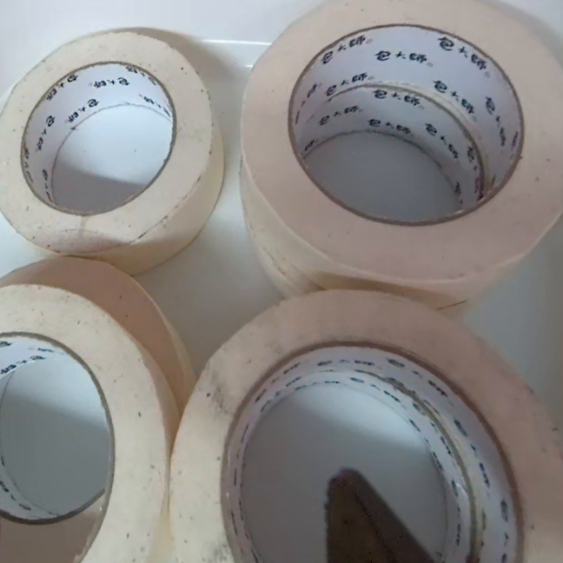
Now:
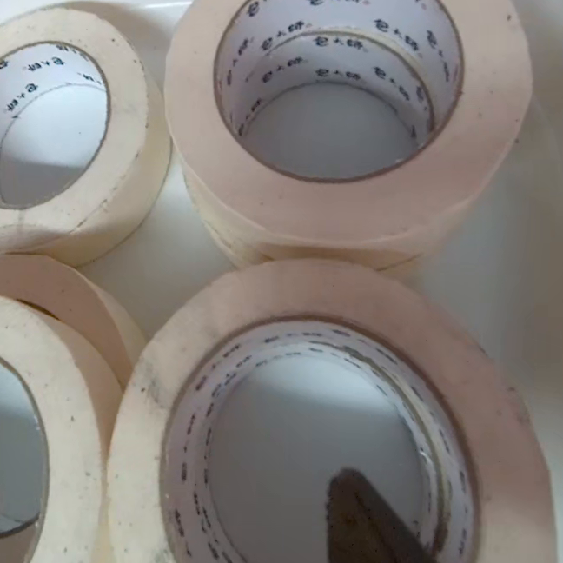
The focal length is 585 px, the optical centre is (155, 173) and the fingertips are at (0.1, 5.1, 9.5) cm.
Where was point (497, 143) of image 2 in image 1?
[551, 206]
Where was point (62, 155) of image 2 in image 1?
[120, 169]
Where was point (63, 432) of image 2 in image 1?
[130, 425]
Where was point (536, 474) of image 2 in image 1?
out of view
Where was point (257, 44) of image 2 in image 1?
[323, 90]
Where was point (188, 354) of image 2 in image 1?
[253, 366]
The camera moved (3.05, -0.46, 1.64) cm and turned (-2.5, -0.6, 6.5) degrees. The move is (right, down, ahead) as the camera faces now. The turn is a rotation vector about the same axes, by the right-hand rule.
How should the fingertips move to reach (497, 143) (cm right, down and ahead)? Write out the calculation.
In image 1: (551, 206)
Lens distortion: small
Without the rotation = (551, 206) rotated by (2.5, 0.6, -6.5) degrees = (560, 135)
Shift in x = 560 - 497 = 63 px
Pixels from centre = 560 - 155 = 405 px
Depth = (focal length · move right - pixels from centre · move ahead) / shift = (585 · 3.05 - 405 · 1.64) / 63 = (1784.25 - 664.2) / 63 = 1120.05 / 63 = 17.8 cm
Right of the camera = (x - centre x) · depth / focal length = (497 - 155) · 17.8 / 585 = 10.4 cm
Down from the camera = (y - centre y) · depth / focal length = (143 - 173) · 17.8 / 585 = -0.9 cm
Offset = (right, down, depth) - fingertips = (10.4, -0.9, 17.8) - (0.1, 5.1, 9.5) = (10.3, -6.0, 8.3) cm
Is that point where the fingertips would close? no
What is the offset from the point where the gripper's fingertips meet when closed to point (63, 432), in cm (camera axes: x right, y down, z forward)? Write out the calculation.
In image 1: (130, 425)
Lens distortion: small
Without the rotation = (130, 425) rotated by (2.5, 0.6, -6.5) degrees = (163, 396)
Shift in x = 163 - 63 = 100 px
Pixels from centre = 163 - 155 = 8 px
Depth = (focal length · move right - pixels from centre · move ahead) / shift = (585 · 3.05 - 8 · 1.64) / 100 = (1784.25 - 13.12) / 100 = 1771.13 / 100 = 17.7 cm
Right of the camera ≈ -2.8 cm
Down from the camera ≈ 7.3 cm
Offset = (right, down, depth) - fingertips = (-2.8, 7.3, 17.7) - (0.1, 5.1, 9.5) = (-2.9, 2.2, 8.2) cm
Is that point where the fingertips would close? no
